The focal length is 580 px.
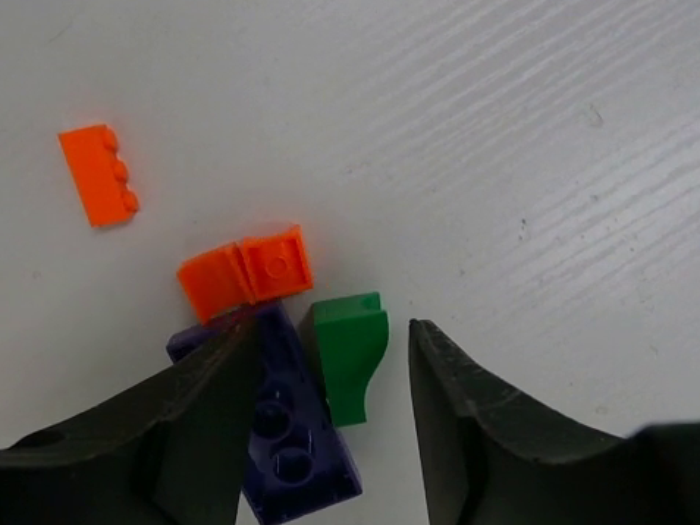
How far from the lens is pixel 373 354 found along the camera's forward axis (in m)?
0.151

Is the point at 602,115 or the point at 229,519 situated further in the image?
the point at 602,115

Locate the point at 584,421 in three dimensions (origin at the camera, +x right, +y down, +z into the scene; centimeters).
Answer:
(7.4, 5.0, 18.0)

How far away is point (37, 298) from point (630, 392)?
0.580 ft

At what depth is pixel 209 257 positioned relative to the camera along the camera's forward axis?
0.148m

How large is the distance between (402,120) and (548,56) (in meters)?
0.041

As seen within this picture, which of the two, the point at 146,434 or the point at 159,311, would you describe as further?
the point at 159,311

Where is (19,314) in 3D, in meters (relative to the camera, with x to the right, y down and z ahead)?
(-0.090, 0.014, 0.156)

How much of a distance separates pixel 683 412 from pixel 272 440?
13.1 centimetres

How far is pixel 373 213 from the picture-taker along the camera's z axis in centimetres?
15.5

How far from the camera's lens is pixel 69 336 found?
6.24 inches

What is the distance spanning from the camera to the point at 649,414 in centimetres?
18.1

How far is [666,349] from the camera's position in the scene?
0.175 metres

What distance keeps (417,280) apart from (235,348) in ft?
0.203

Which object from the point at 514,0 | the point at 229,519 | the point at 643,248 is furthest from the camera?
the point at 643,248

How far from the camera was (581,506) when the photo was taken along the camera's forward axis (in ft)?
0.137

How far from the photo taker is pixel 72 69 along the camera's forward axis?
0.457ft

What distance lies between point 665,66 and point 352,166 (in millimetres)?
87

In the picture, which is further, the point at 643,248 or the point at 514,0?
the point at 643,248

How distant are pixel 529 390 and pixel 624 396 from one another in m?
0.032

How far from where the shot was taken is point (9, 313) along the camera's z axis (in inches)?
6.11

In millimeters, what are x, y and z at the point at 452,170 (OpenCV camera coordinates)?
(28, -25, 154)

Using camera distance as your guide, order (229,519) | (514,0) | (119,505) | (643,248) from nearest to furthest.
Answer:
(119,505) < (229,519) < (514,0) < (643,248)
